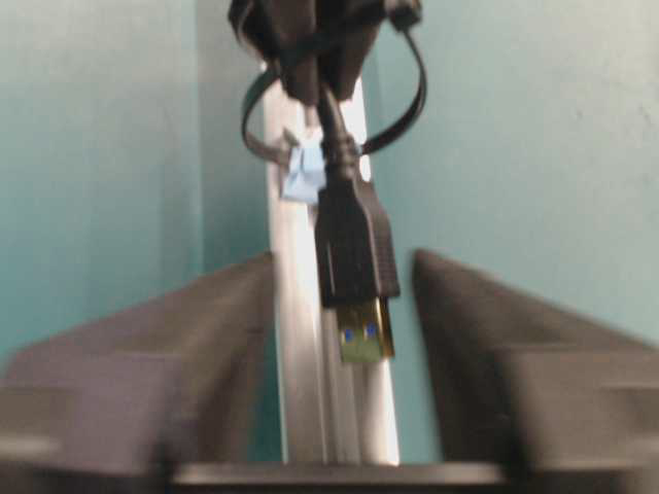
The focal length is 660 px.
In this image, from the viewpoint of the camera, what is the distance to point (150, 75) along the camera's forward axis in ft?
0.723

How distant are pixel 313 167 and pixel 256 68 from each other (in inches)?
2.52

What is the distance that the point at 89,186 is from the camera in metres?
0.209

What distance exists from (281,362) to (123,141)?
0.093m

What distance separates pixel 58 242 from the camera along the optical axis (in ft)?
0.667

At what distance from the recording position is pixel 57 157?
8.29 inches

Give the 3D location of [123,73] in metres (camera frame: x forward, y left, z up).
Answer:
(0.220, 0.065, 0.057)

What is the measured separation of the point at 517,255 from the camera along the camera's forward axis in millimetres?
213

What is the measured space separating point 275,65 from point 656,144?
0.153 m

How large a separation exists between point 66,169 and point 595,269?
0.571 feet

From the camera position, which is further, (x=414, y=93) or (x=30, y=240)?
(x=414, y=93)

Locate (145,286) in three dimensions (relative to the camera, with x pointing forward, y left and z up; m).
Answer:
(0.202, 0.053, -0.014)

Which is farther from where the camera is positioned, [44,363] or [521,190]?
[521,190]

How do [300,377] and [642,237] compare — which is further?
[642,237]

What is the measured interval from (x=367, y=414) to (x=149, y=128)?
0.117 m

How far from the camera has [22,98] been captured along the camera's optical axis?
8.47 inches

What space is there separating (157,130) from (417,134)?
3.42 inches

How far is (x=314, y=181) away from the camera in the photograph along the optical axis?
0.178 m

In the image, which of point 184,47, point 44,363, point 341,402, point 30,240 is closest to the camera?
point 44,363

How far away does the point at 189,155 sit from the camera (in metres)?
0.214

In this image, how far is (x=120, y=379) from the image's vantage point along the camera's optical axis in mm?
75

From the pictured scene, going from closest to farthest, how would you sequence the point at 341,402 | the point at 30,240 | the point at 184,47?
the point at 341,402 < the point at 30,240 < the point at 184,47

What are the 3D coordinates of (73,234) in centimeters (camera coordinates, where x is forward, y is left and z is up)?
(20.4, 7.6, 0.3)
